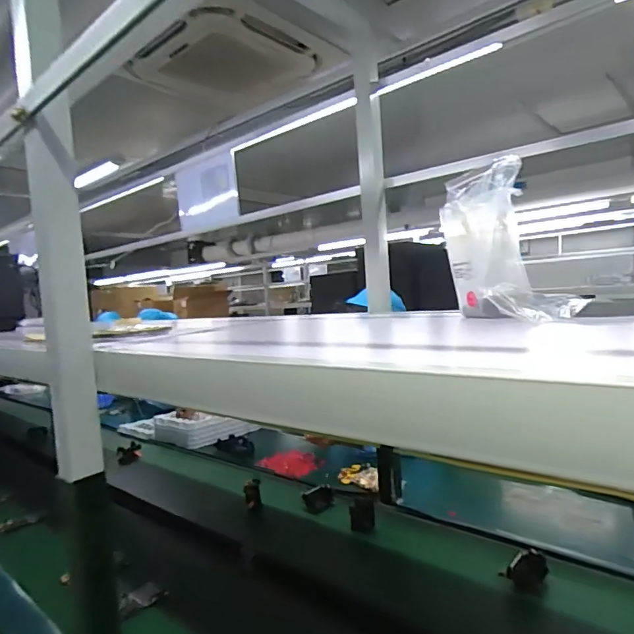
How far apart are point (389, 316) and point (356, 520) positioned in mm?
459

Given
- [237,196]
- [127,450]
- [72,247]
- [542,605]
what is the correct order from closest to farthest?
[72,247]
[542,605]
[237,196]
[127,450]

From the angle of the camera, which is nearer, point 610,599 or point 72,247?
point 72,247

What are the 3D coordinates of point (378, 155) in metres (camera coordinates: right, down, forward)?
(0.136, -0.356, 1.054)

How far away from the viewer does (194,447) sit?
5.619 feet

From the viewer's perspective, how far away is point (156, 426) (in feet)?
5.745

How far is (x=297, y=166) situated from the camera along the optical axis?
1549 millimetres

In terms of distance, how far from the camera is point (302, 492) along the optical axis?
3.794 feet

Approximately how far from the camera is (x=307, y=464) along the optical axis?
1438 millimetres

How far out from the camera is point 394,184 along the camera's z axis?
1.141 meters

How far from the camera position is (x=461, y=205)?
2.368 feet

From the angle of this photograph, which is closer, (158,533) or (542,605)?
(542,605)

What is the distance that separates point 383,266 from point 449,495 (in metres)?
0.607

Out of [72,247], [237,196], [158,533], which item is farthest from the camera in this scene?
[237,196]

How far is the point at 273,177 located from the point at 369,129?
50.9 centimetres

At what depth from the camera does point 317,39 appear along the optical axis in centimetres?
221.0

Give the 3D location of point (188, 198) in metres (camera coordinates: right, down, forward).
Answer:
(-0.410, -0.378, 1.523)

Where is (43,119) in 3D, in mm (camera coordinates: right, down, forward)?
(-308, -222, 536)

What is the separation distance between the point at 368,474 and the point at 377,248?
615 millimetres

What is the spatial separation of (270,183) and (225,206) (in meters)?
0.175

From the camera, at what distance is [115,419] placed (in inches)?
89.73

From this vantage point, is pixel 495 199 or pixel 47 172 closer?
pixel 47 172

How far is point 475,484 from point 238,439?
0.778 meters
